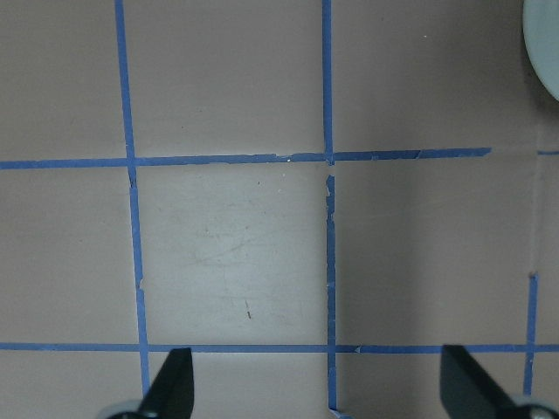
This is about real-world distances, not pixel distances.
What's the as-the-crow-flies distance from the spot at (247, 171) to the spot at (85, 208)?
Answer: 20.8 cm
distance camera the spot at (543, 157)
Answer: 46.0 cm
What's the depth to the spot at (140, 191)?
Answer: 49.4 cm
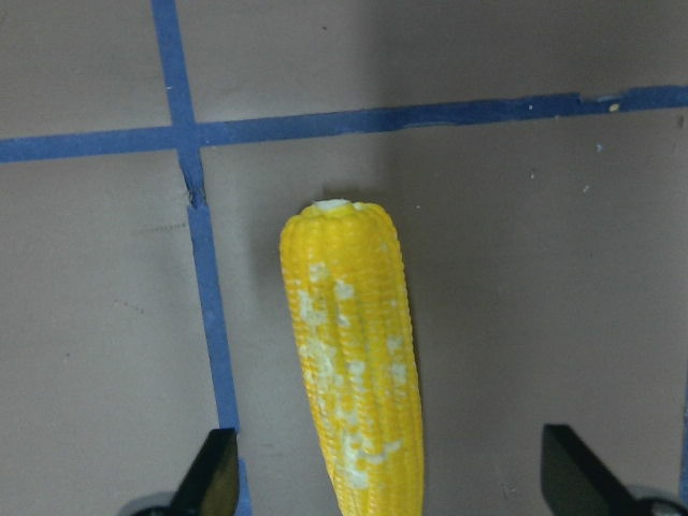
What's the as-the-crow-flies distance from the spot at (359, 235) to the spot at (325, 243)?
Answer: 1.2 cm
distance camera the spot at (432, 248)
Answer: 19.0 cm
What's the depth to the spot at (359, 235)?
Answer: 16.7 cm
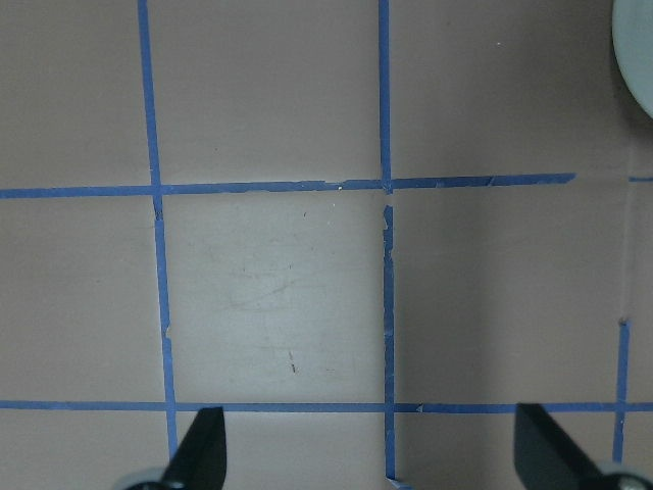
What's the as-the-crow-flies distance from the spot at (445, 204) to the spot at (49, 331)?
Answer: 44.9 cm
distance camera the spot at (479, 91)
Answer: 45.9 cm
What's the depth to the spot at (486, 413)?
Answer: 50.3 cm
